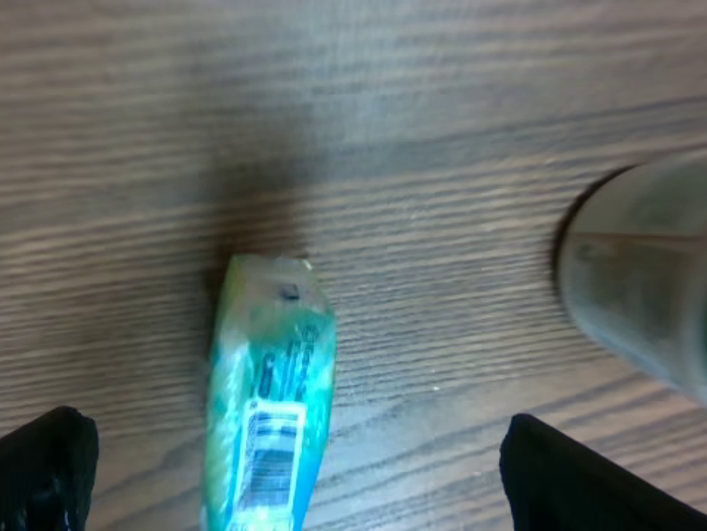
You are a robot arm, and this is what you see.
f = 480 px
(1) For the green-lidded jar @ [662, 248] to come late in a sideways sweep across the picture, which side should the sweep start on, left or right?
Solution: Left
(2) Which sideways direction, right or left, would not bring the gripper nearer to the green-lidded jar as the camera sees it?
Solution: Left
